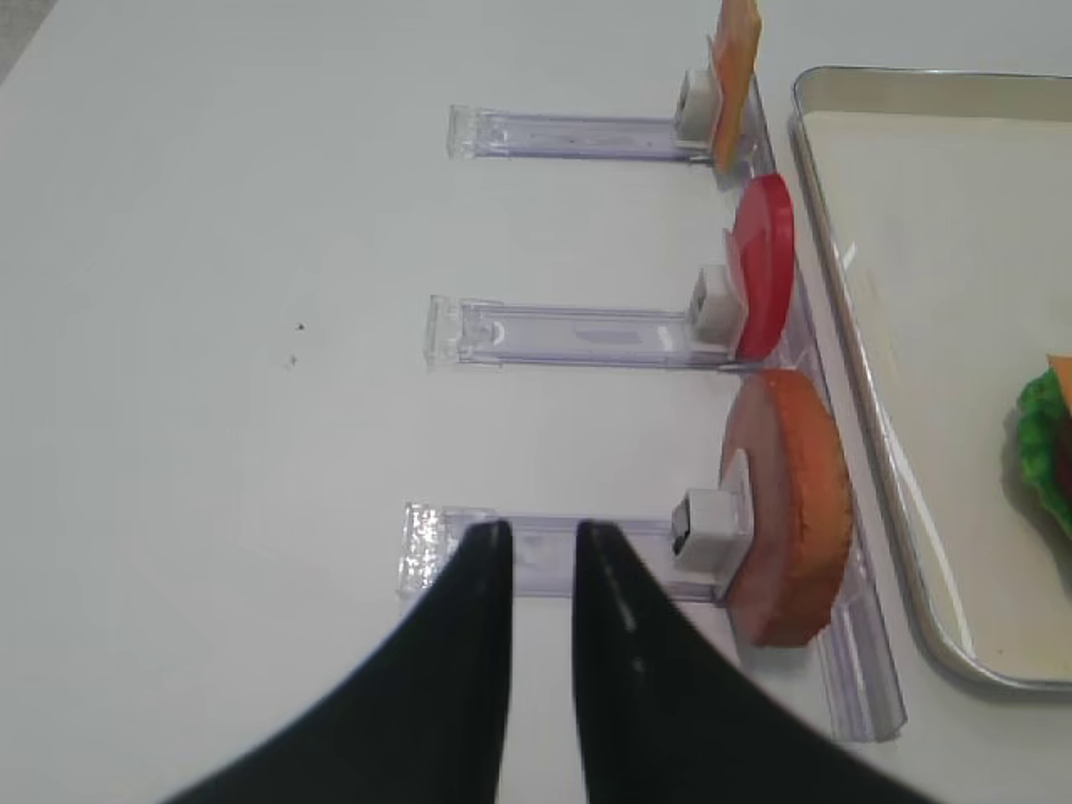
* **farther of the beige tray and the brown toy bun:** The beige tray
